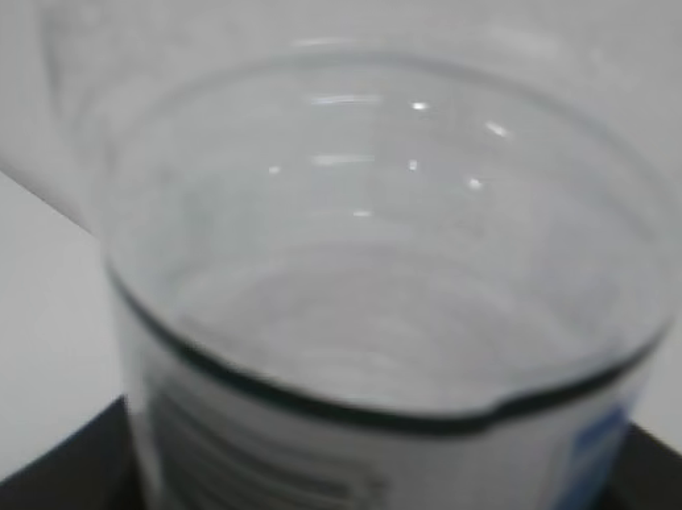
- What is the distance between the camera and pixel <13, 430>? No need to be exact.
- around 0.43m
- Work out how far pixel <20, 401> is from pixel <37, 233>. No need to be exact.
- around 0.23m
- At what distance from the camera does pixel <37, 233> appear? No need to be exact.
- around 0.63m
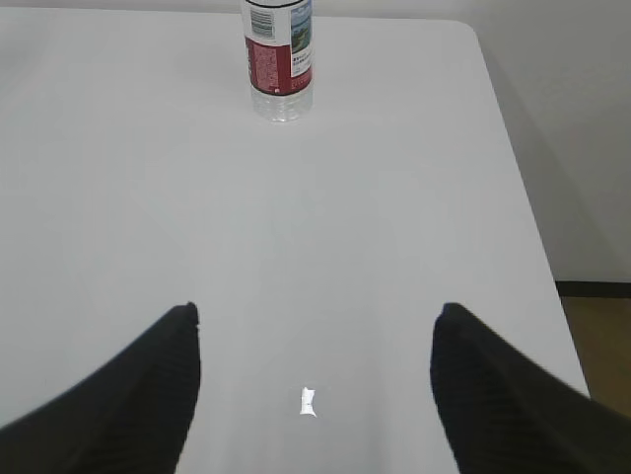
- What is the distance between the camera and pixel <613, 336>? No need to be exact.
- around 1.19m
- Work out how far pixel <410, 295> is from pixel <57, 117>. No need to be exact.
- around 0.39m
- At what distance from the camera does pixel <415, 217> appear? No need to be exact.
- around 0.42m
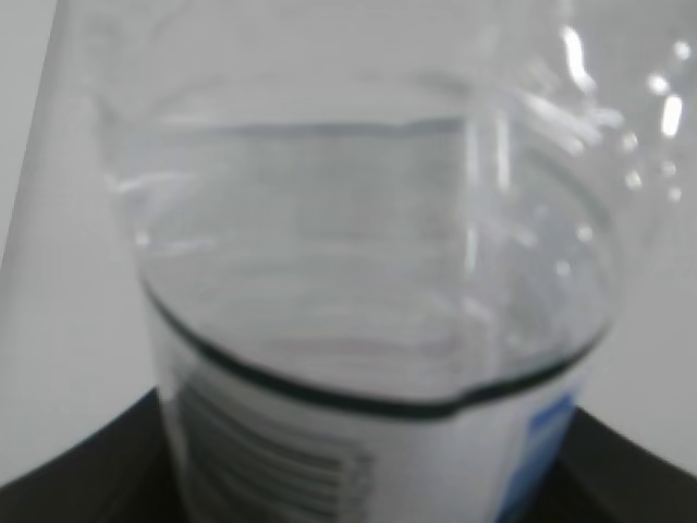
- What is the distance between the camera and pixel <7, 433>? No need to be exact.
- around 0.29m
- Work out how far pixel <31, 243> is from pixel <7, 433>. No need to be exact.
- around 0.11m
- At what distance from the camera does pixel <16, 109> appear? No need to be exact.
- around 0.35m
